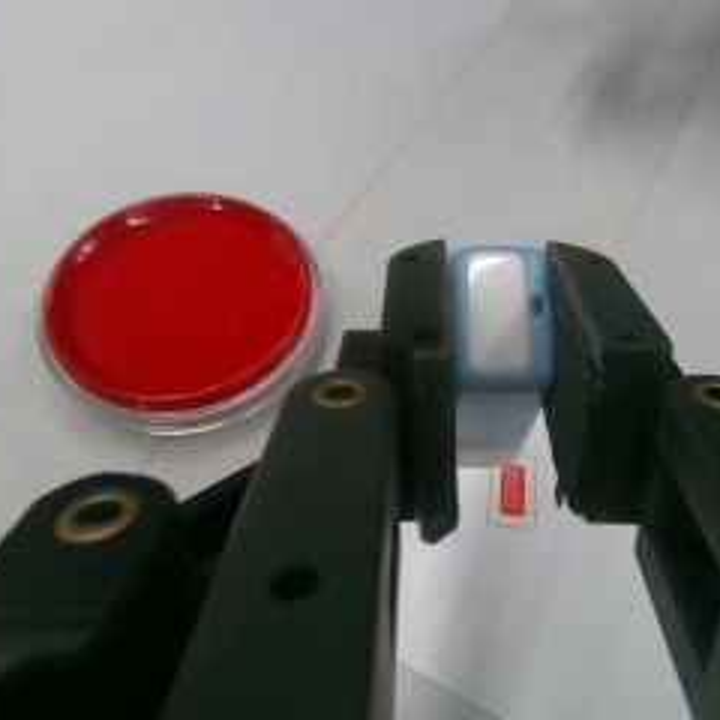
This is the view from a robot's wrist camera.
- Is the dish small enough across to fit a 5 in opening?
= Yes
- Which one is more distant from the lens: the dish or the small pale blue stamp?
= dish
